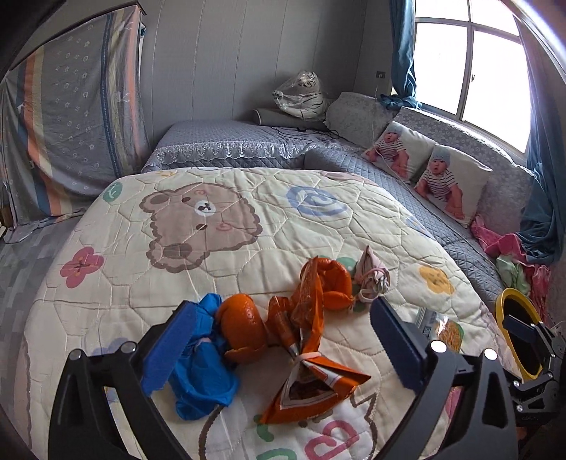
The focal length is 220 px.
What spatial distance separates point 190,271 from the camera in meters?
0.244

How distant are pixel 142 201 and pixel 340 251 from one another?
36.5 cm

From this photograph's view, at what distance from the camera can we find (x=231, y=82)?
1610 millimetres

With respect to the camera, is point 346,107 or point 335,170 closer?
point 335,170

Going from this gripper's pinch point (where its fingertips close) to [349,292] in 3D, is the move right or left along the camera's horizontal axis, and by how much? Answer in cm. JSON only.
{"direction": "right", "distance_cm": 7.3}

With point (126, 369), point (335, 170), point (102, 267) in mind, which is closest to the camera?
point (126, 369)

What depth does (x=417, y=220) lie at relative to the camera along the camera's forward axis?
408mm

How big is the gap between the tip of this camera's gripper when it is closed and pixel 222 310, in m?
0.081

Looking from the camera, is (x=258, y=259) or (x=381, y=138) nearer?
(x=258, y=259)

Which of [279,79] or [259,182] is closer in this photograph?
[259,182]

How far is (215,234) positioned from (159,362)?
0.823 ft

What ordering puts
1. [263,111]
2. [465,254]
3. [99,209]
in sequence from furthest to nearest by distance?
[263,111]
[465,254]
[99,209]

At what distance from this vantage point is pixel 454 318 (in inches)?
8.52

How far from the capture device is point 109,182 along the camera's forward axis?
4.136ft

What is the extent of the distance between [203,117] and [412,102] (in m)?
1.853

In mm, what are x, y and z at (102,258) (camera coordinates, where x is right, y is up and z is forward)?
(-256, -24, 229)

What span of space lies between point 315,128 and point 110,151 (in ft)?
5.853

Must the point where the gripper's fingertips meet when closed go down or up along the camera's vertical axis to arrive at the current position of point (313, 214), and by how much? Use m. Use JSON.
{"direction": "up", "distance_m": 0.080}

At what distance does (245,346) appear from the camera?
0.161 metres

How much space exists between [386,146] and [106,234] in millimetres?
1405

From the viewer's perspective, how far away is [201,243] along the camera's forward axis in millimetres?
284

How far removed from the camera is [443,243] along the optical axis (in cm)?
60.8

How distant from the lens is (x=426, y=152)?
1004mm

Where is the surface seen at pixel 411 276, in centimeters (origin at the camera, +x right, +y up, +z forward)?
(18.9, -5.2, 27.8)

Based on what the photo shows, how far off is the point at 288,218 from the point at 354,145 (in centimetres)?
147.3

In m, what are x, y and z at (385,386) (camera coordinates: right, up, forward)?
(0.098, -0.140, 0.158)

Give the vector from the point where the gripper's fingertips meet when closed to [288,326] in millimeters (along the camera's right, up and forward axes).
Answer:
(5, -38, 43)
